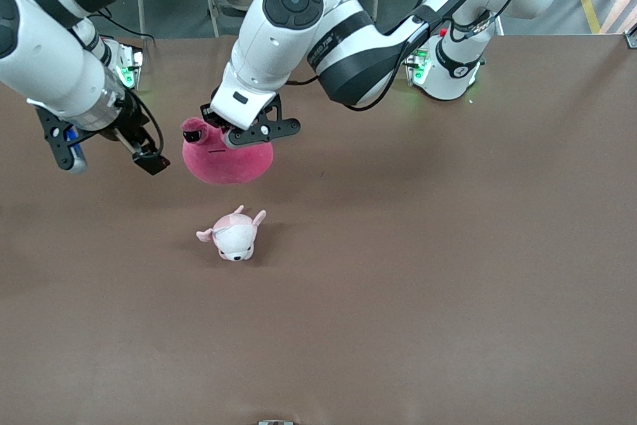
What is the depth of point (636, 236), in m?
1.108
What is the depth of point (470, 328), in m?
1.037
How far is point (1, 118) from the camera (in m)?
1.280
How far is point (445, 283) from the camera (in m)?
1.077
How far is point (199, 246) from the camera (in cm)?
112.7
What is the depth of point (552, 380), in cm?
99.4
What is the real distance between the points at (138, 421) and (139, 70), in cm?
103.0
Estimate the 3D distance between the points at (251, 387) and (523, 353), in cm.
66.2
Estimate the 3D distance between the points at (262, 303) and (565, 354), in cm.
74.5
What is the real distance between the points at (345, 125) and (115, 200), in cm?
70.4
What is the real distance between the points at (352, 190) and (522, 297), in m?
0.512
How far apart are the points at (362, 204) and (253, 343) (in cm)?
47.7
